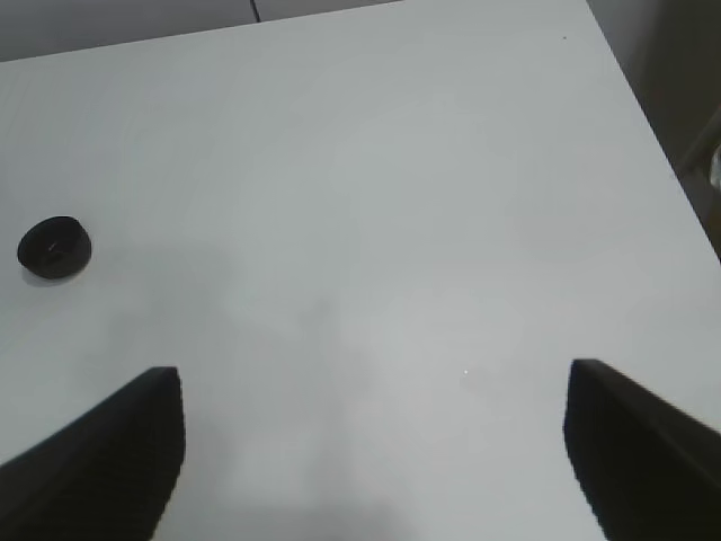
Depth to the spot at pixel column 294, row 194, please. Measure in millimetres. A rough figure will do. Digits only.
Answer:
490
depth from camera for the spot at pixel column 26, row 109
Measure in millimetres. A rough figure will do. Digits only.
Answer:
585
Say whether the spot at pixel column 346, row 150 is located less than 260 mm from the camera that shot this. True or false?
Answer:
false
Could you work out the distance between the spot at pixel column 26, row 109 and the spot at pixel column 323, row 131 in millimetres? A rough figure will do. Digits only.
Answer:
313
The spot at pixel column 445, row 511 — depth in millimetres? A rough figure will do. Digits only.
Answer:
331
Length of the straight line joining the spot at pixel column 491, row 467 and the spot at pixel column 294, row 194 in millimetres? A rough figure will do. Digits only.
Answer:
269
